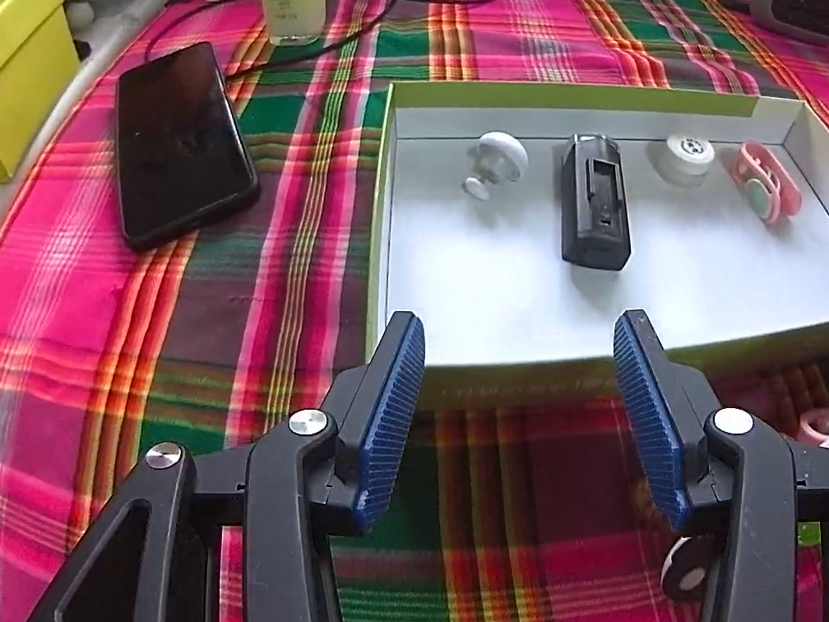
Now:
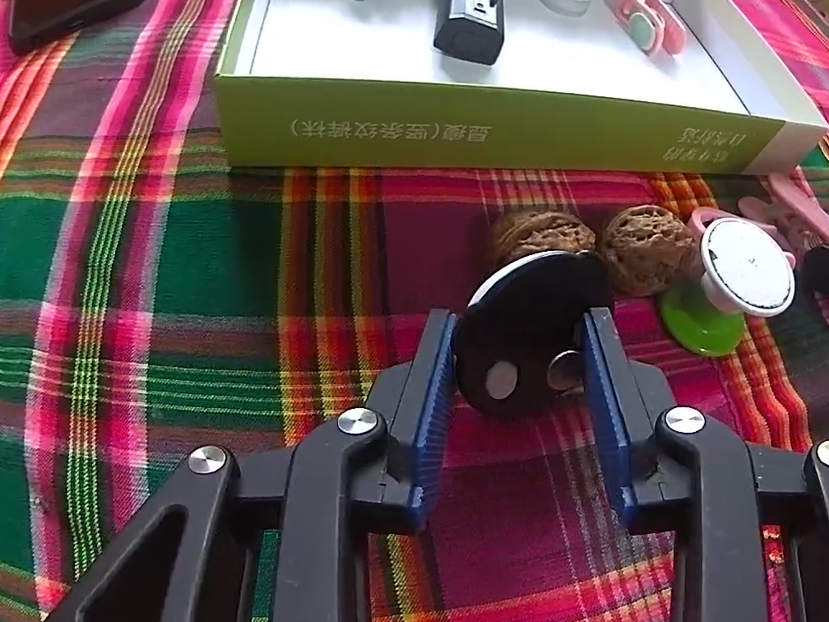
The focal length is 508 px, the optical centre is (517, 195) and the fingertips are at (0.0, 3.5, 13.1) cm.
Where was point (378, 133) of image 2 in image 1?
[524, 391]
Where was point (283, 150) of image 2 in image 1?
[434, 404]
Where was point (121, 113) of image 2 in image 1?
[260, 340]
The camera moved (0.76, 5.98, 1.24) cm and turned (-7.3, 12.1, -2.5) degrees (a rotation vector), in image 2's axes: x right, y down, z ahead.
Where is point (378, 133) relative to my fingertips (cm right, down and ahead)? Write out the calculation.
In image 1: (524, 391)
Lens distortion: small
Without the rotation = (524, 391) rotated by (7.3, -12.1, 2.5) degrees = (410, 321)
Shift in y = 321 − 133 = 188 px
Pixels from centre = 321 − 195 = 126 px
Depth = (focal length × move down − pixels from centre × move ahead) / shift = (508 × 5.98 − 126 × 1.24) / 188 = (3037.84 − 156.24) / 188 = 2881.6 / 188 = 15.3 cm
Right of the camera = (x − centre x) × depth / focal length = (378 − 517) × 15.3 / 508 = -4.2 cm
Down from the camera = (y − centre y) × depth / focal length = (133 − 195) × 15.3 / 508 = -1.9 cm
Offset = (right, down, depth) − fingertips = (-4.2, -1.9, 15.3) − (0.0, 3.5, 13.1) = (-4.2, -5.4, 2.2) cm
Between the fingers? no
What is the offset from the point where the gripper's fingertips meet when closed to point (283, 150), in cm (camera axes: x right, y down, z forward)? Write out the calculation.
In image 1: (434, 404)
Lens distortion: too large to triangulate
Depth ≈ 14.0 cm
Right of the camera ≈ -7.0 cm
Down from the camera ≈ -1.3 cm
Offset = (right, down, depth) − fingertips = (-7.0, -1.3, 14.0) − (0.0, 3.5, 13.1) = (-7.0, -4.8, 0.9) cm
Between the fingers? no
